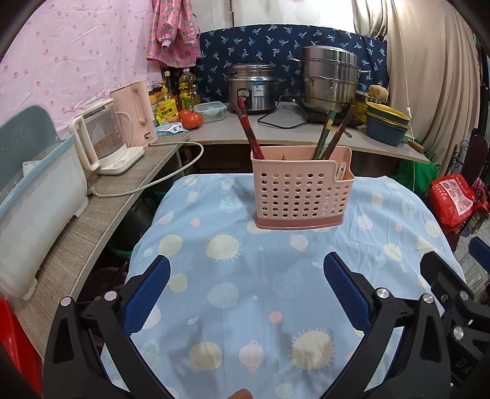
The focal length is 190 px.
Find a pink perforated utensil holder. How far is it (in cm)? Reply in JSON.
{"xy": [302, 189], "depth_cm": 30.7}
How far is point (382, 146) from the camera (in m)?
0.604
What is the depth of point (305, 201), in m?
0.321
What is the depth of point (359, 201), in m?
0.386
